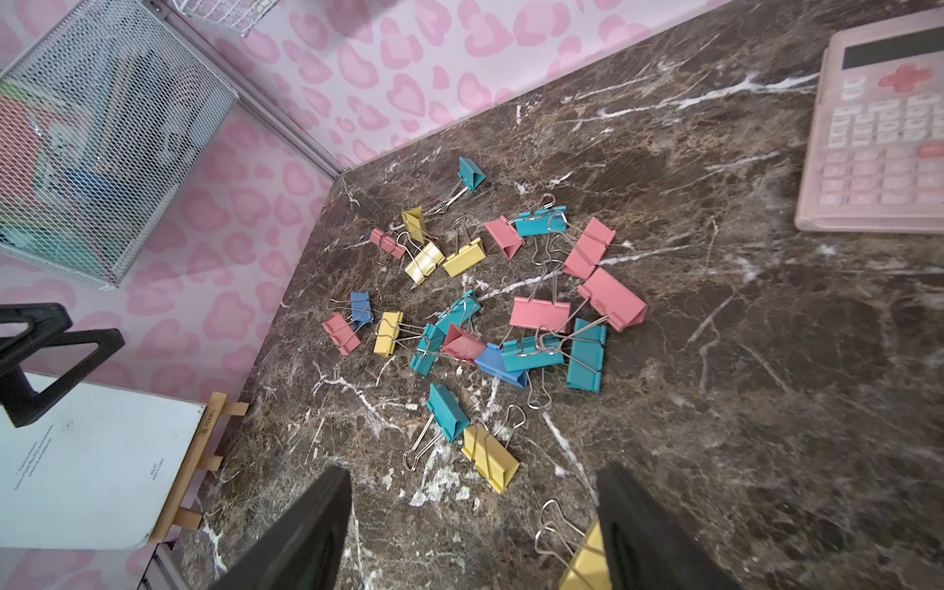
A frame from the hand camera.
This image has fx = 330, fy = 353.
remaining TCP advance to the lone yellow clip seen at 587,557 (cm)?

About 5.6 cm.

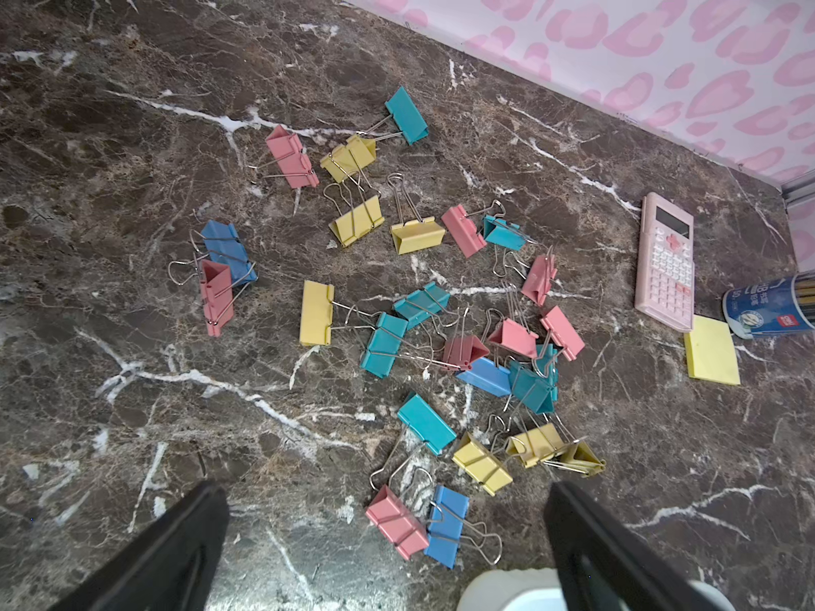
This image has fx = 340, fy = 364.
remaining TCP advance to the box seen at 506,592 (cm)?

About 8.9 cm.

